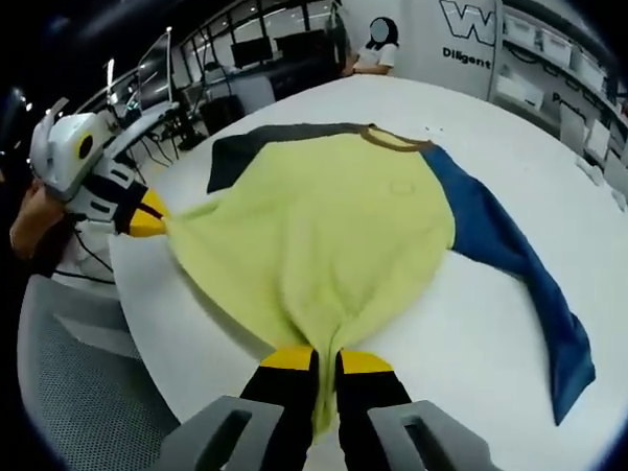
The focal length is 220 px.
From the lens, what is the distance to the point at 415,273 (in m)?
0.176

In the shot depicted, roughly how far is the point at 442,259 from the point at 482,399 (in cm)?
14.2

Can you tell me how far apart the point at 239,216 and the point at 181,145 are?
3.323 meters

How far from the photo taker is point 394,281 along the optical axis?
170 mm

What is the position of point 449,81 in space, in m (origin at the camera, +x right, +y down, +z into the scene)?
(1.426, -1.684, 1.604)

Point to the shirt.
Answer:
(321,225)

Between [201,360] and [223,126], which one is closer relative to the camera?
[201,360]

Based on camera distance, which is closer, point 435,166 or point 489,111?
point 435,166

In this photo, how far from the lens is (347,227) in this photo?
0.230 meters

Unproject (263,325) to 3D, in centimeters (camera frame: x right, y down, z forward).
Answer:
(-3.8, 6.6, 15.2)

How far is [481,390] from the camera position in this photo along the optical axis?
4.18 inches

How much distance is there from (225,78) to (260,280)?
274.3 cm

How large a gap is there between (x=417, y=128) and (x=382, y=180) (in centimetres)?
22.0

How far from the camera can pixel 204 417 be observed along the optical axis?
0.045m

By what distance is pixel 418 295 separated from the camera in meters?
0.171

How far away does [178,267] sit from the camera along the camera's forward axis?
0.235 metres

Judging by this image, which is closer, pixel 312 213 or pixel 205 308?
pixel 205 308

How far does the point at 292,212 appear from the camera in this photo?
241 millimetres
